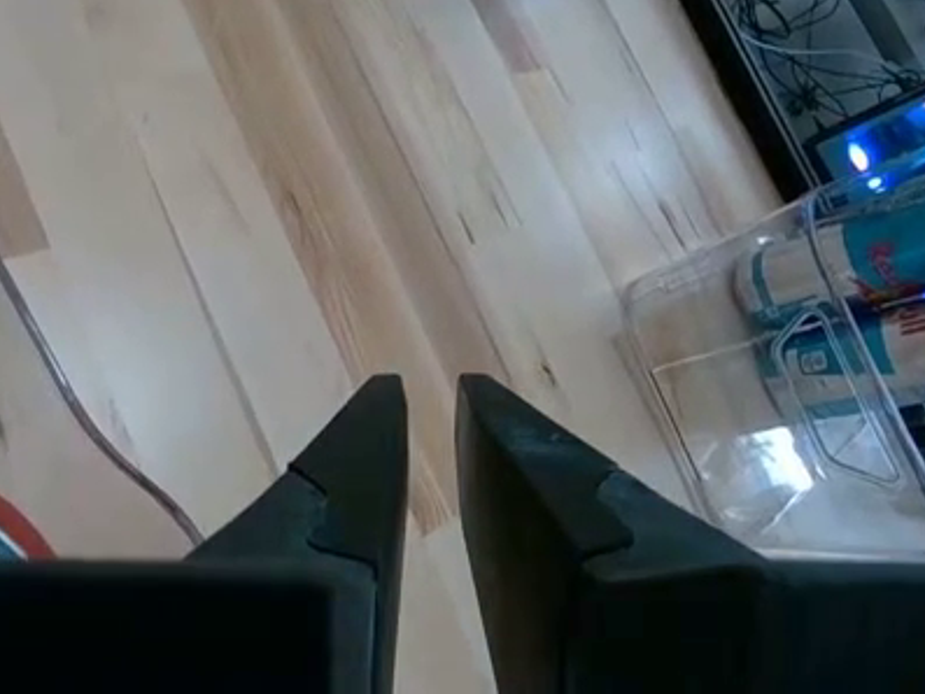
lateral correction for the silver-and-blue soda can near (891, 255): 10 inches right.
the silver-and-blue soda can near (891, 255) offset from fingertips along pointing direction: 11 inches.
